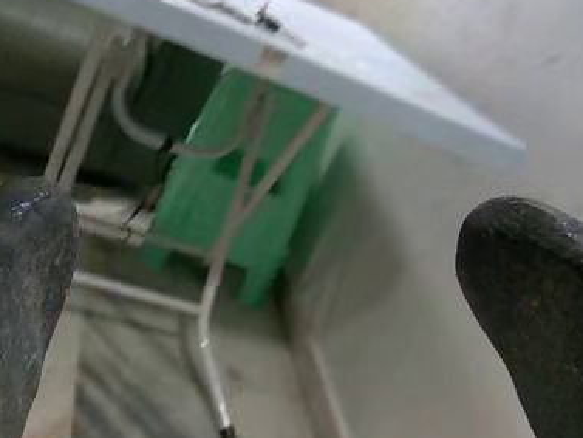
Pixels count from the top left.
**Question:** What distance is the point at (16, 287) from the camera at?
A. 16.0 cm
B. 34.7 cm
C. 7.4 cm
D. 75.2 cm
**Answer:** C.

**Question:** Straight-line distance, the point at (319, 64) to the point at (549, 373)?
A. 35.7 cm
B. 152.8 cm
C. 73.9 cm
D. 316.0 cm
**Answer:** C.

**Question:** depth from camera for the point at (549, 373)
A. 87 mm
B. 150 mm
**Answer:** A.

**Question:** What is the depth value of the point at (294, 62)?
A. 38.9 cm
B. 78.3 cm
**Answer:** B.

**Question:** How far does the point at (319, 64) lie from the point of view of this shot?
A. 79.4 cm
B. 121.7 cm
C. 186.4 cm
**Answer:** A.

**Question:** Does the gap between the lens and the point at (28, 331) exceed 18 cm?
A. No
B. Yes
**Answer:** A.

